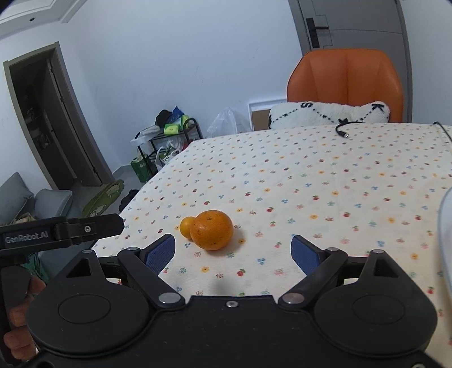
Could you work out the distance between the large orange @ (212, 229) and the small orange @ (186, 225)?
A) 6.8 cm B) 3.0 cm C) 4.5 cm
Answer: C)
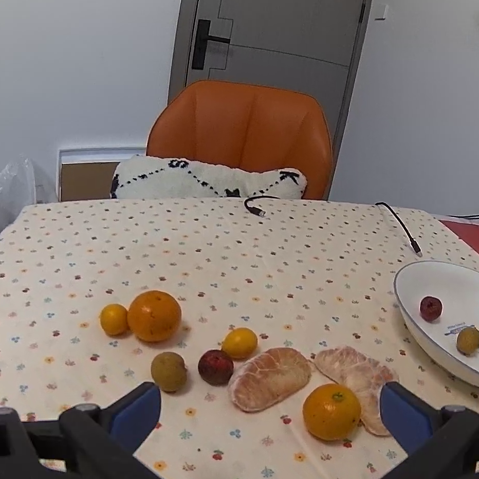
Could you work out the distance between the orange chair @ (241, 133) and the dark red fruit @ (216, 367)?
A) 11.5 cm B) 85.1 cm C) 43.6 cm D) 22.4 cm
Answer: B)
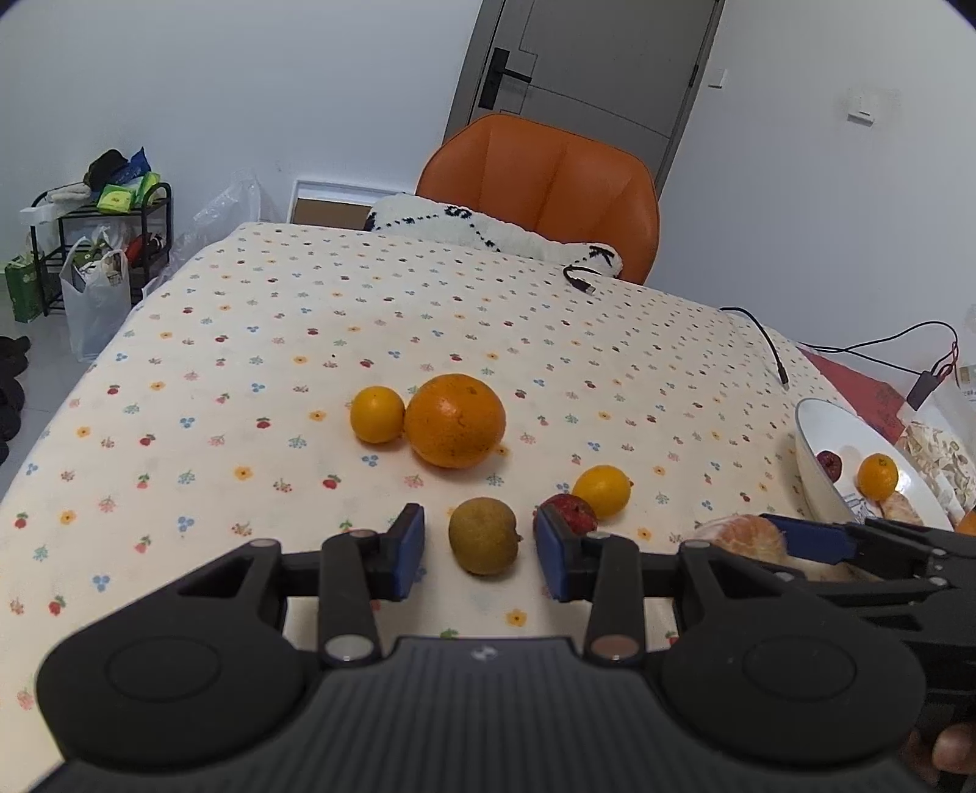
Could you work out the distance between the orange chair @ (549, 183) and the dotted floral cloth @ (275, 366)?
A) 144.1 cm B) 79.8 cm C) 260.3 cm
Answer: B)
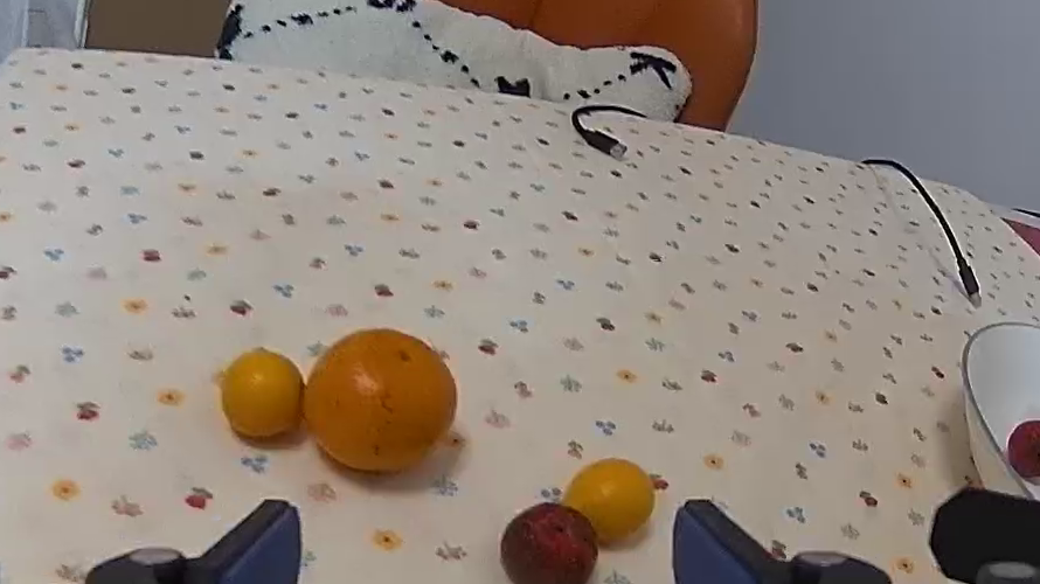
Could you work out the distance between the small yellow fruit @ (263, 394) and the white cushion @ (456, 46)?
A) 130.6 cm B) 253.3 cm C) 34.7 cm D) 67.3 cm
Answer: D)
